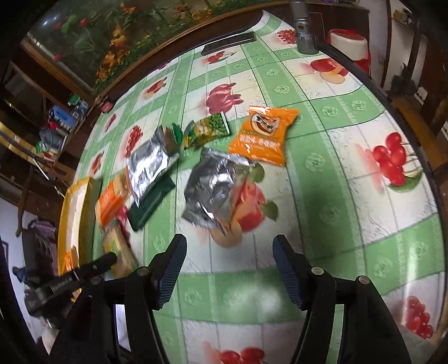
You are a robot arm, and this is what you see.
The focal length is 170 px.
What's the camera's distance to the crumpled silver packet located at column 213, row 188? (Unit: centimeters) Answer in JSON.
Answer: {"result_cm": 17.7}
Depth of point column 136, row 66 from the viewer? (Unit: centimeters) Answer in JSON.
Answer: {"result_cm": 87.0}
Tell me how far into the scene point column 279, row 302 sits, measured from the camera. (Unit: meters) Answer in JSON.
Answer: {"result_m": 0.134}
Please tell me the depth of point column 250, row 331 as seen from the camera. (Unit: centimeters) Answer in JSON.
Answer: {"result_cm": 13.0}
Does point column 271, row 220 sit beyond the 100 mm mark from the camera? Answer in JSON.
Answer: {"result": true}
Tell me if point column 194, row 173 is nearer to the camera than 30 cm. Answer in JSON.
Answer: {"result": true}
